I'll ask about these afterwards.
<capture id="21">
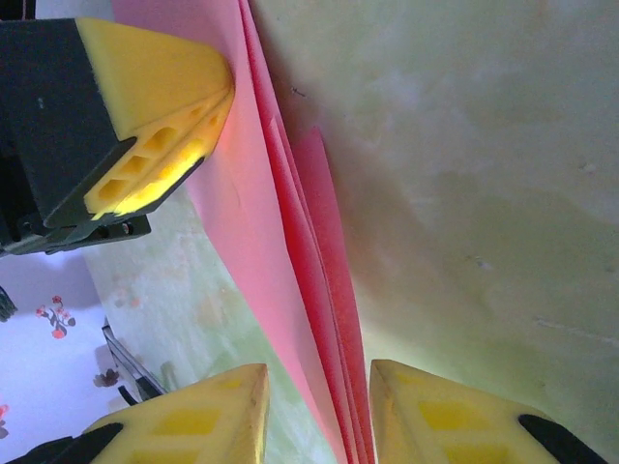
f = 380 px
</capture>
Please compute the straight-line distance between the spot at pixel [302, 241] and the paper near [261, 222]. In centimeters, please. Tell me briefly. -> Estimated: 2.4 centimetres.
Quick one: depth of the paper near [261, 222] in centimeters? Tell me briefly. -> It's roughly 12.6 centimetres from the lens.
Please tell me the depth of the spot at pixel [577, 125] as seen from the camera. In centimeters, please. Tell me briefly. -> Somewhere near 5.9 centimetres.
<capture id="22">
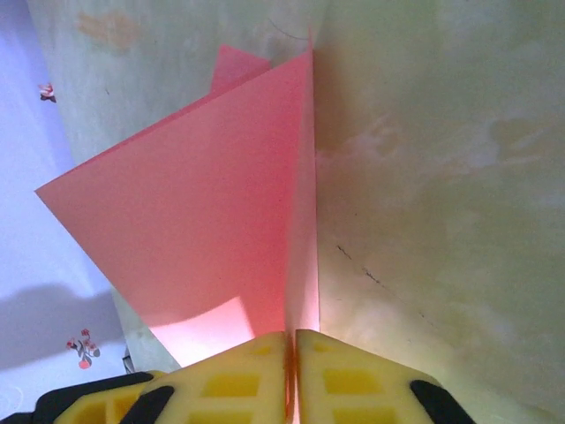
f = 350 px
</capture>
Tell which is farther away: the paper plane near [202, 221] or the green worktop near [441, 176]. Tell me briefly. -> The paper plane.
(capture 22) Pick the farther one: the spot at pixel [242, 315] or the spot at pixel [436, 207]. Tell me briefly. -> The spot at pixel [242, 315], I'd say.
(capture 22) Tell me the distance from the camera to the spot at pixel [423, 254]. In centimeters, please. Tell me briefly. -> Looks like 8.9 centimetres.
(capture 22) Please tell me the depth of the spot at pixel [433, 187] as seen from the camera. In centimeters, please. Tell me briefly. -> Roughly 8.3 centimetres from the viewpoint.
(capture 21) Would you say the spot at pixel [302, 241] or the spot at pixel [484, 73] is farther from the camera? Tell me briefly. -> The spot at pixel [302, 241] sits farther back.
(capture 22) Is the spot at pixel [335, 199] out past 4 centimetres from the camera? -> Yes.
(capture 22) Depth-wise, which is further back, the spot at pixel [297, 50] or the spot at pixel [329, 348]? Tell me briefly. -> The spot at pixel [297, 50] is deeper.
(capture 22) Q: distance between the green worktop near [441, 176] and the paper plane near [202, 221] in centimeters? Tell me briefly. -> The distance is about 9.0 centimetres.
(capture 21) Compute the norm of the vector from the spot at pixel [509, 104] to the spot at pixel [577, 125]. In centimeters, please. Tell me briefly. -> Around 1.1 centimetres, point to point.
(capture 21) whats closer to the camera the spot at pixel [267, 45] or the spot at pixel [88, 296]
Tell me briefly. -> Closer: the spot at pixel [267, 45]
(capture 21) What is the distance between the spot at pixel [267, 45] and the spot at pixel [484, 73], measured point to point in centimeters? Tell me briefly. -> Around 6.4 centimetres.
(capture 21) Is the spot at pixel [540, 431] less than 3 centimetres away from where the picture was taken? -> No.
